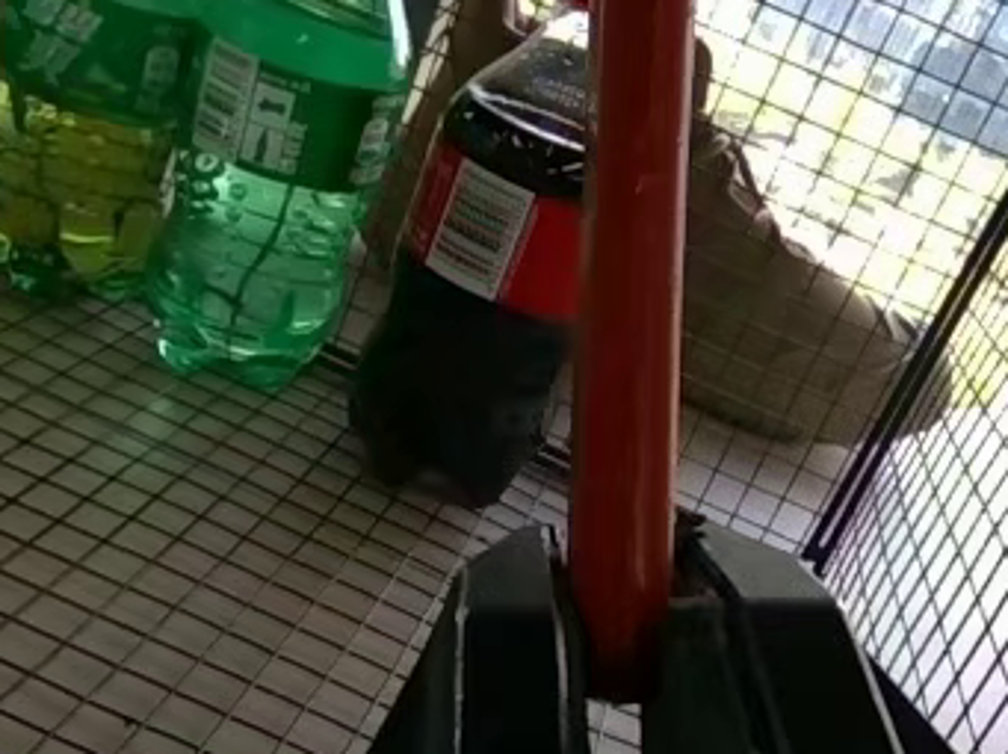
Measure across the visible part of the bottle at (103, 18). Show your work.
Actual span ≈ 5.2 cm
Opposite edges: (0, 0), (192, 35)
Span in pixels = √((192 - 0)² + (35 - 0)²) = 195 px
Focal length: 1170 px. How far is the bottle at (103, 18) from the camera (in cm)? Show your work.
Depth = focal length · actual span / span in pixels = 1170 · 5.2 / 195 = 31.2 cm
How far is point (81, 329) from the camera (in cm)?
36.1
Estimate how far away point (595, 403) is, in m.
0.085
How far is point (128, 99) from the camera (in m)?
0.333
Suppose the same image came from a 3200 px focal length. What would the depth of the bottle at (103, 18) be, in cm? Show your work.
Depth = focal length · actual span / span in pixels = 3200 · 5.2 / 195 = 85.3 cm
